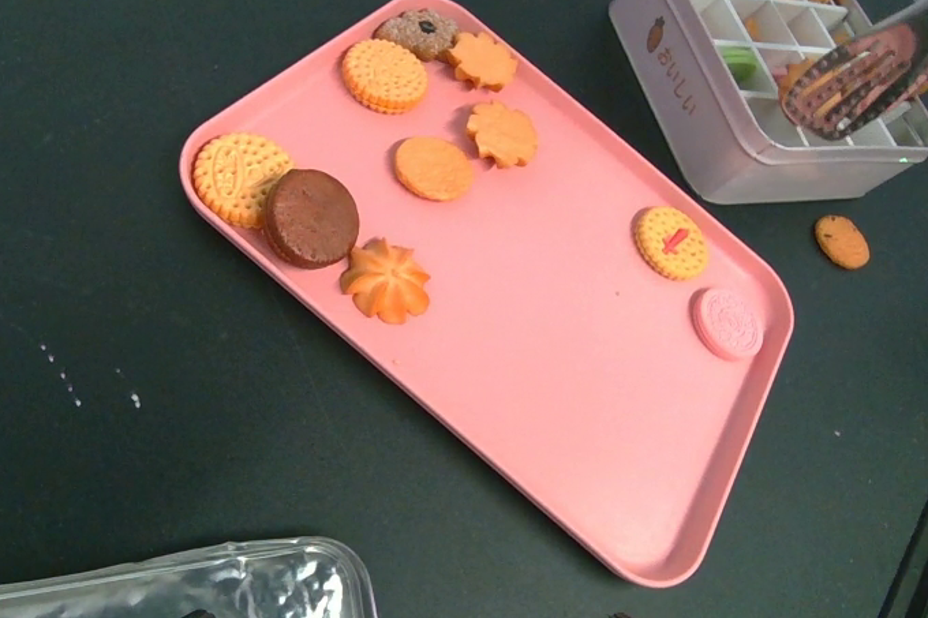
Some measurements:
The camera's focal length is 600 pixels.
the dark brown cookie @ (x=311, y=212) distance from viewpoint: 26.1 centimetres
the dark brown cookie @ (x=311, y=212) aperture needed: 4.3 centimetres
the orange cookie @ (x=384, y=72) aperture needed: 4.8 centimetres
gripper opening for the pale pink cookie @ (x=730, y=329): 4.5 centimetres
